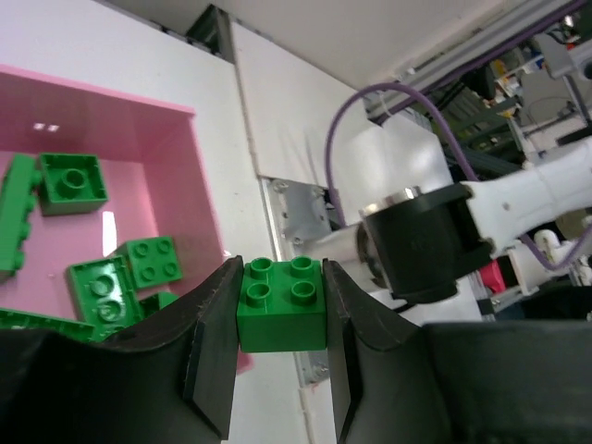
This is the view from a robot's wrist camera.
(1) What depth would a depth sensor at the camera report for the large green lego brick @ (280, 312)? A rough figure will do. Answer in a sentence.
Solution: The camera sees the large green lego brick @ (280, 312) at a depth of 12 cm.
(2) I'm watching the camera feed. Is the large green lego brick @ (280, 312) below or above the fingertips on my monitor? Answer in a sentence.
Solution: In the frame, the large green lego brick @ (280, 312) is below the fingertips.
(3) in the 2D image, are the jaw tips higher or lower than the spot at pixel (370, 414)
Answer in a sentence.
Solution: In the 2D image, the jaw tips appear higher than the spot at pixel (370, 414).
